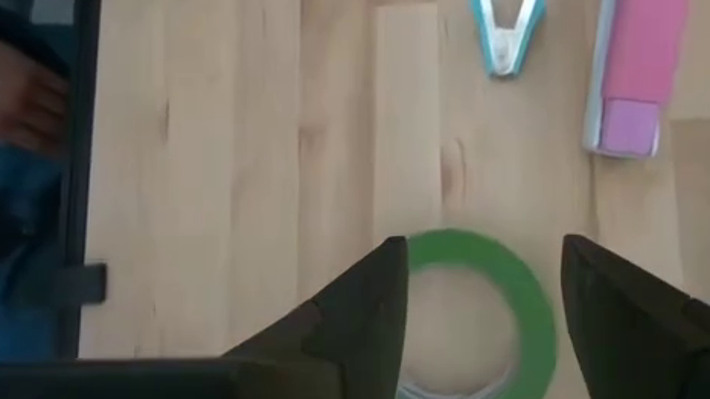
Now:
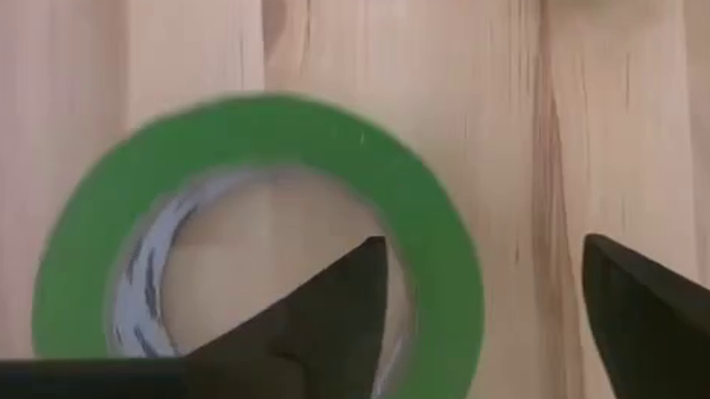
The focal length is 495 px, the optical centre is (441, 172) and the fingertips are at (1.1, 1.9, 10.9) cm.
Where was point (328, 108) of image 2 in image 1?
[477, 236]
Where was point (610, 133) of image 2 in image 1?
[631, 247]
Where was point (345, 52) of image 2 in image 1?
[484, 200]
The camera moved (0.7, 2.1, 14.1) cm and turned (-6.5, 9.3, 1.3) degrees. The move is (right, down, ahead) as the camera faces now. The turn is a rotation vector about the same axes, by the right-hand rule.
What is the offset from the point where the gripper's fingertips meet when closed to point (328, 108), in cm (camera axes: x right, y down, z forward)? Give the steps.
Match in image 1: (477, 236)
Lens distortion: small
With the camera's turn undone = (477, 236) rotated by (6.5, -9.3, -1.3) degrees = (397, 180)
Parallax in y = 180 - 108 = 72 px
Pixels from centre = 180 - 172 = 8 px
Depth = (focal length * move down - pixels from centre * move ahead) / parallax = (495 * 2.1 - 8 * 14.1) / 72 = (1039.5 - 112.8) / 72 = 926.7 / 72 = 12.9 cm
Right of the camera = (x - centre x) * depth / focal length = (328 - 441) * 12.9 / 495 = -2.9 cm
Down from the camera = (y - centre y) * depth / focal length = (108 - 172) * 12.9 / 495 = -1.7 cm
Offset = (right, down, depth) - fingertips = (-2.9, -1.7, 12.9) - (1.1, 1.9, 10.9) = (-4.0, -3.6, 2.0) cm
Between the fingers? no
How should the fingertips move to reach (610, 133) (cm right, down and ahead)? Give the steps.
Match in image 1: (631, 247)
Lens distortion: small
With the camera's turn undone = (631, 247) rotated by (6.5, -9.3, -1.3) degrees = (543, 185)
Parallax in x = 543 - 610 = -67 px
Pixels from centre = 543 - 441 = 102 px
Depth = (focal length * move right - pixels from centre * move ahead) / parallax = (495 * 0.7 - 102 * 14.1) / (-67) = (346.5 - 1438.2) / (-67) = -1091.7 / (-67) = 16.3 cm
Right of the camera = (x - centre x) * depth / focal length = (610 - 441) * 16.3 / 495 = 5.6 cm
Down from the camera = (y - centre y) * depth / focal length = (133 - 172) * 16.3 / 495 = -1.3 cm
Offset = (right, down, depth) - fingertips = (5.6, -1.3, 16.3) - (1.1, 1.9, 10.9) = (4.5, -3.2, 5.4) cm
Between the fingers? no
